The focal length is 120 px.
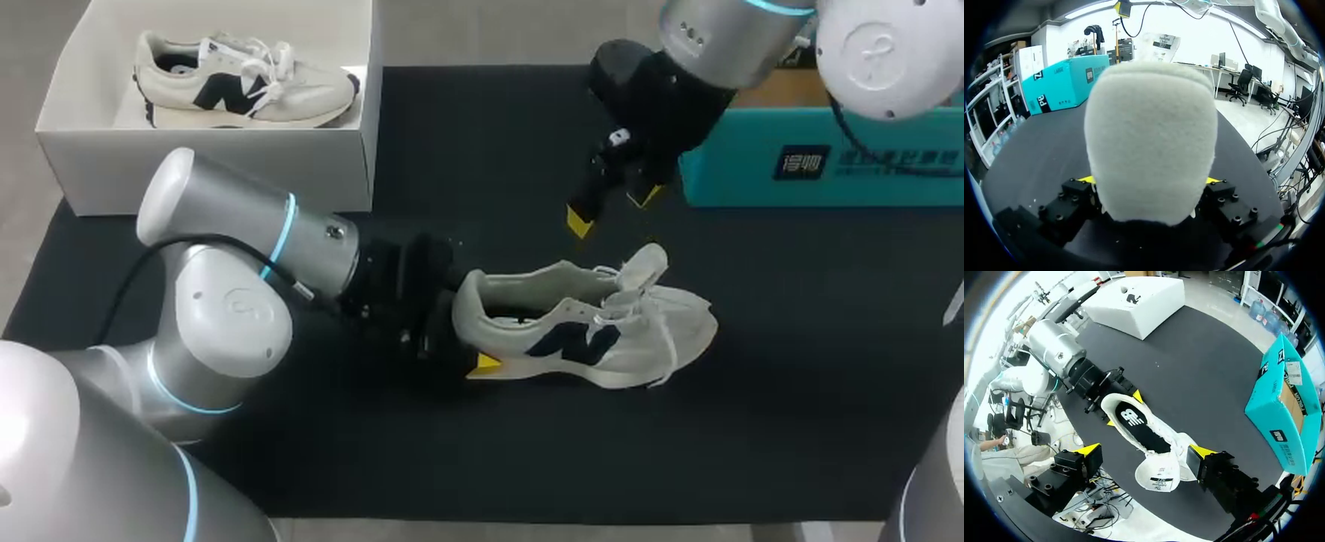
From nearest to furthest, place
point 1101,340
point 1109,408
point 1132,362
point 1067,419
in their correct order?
point 1109,408 → point 1132,362 → point 1101,340 → point 1067,419

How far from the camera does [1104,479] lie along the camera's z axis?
89.5cm

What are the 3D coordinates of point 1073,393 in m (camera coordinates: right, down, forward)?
(-0.282, -0.043, 0.409)

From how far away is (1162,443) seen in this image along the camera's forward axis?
0.282 m

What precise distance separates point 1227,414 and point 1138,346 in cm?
36.0

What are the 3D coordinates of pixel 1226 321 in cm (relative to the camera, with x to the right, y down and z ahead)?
(34.1, -34.9, 32.6)

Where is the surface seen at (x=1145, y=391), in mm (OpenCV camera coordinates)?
(0, -35, 342)

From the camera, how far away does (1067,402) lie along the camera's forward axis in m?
0.409

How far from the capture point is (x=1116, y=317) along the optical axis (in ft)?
1.089

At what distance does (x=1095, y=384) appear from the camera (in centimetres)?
24.4

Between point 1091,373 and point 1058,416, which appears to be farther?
point 1058,416

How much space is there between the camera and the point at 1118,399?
0.259 meters

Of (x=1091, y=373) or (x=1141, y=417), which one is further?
(x=1141, y=417)

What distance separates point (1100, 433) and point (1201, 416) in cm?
29.9

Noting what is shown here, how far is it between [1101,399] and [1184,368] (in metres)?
0.250

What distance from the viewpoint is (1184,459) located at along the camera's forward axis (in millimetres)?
221

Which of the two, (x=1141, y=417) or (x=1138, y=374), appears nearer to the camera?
(x=1141, y=417)

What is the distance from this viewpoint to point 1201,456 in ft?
0.273

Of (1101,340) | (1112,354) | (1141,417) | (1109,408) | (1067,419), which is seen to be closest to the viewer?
(1109,408)

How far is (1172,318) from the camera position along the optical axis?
0.384 meters

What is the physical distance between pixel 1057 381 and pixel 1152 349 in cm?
33.5

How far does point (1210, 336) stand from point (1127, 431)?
420 millimetres

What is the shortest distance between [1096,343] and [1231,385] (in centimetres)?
54.0
